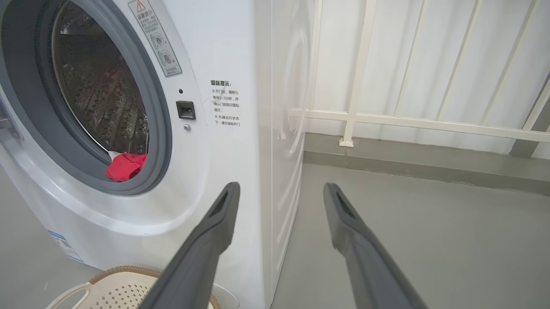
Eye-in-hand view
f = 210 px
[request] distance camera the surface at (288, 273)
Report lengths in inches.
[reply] Around 21.5 in.
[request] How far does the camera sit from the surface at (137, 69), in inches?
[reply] Around 9.7 in.
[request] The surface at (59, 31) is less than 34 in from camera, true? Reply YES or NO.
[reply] YES.
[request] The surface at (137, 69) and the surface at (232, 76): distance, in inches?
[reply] Around 5.1 in.
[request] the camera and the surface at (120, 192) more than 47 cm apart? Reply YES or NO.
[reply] NO.
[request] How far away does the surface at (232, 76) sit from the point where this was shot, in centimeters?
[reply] Around 20.6 cm.
